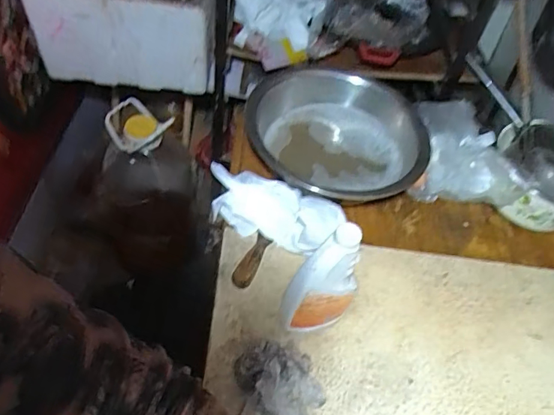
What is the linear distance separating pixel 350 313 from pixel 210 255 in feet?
3.100

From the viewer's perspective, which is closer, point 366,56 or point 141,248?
point 366,56

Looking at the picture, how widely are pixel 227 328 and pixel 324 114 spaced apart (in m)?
0.475

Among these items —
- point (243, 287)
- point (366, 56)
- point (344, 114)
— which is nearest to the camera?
point (243, 287)

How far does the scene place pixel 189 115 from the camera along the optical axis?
170.8 cm

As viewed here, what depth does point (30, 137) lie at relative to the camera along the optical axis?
1.333 m

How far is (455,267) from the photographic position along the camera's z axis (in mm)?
786

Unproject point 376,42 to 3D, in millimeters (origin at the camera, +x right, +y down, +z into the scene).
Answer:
(274, -454, 1304)

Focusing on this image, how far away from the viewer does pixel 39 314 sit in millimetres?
244

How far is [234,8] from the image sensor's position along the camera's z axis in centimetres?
122.1

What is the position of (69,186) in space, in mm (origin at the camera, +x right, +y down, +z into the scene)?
(-681, -70, 1534)

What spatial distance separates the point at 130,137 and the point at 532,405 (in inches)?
40.24

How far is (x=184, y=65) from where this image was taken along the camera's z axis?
121.1cm

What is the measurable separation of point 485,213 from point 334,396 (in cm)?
47.3

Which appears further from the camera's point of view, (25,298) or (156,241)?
(156,241)

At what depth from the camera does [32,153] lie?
1317 millimetres

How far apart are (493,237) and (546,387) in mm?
272

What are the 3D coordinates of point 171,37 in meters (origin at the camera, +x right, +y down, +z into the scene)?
(-0.257, -0.412, 1.137)

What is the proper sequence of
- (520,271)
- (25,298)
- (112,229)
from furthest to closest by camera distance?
(112,229), (520,271), (25,298)

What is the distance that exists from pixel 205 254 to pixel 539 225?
102.2cm

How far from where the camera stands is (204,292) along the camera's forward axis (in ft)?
5.436

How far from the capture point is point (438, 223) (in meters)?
0.869

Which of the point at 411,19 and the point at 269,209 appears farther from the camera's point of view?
the point at 411,19
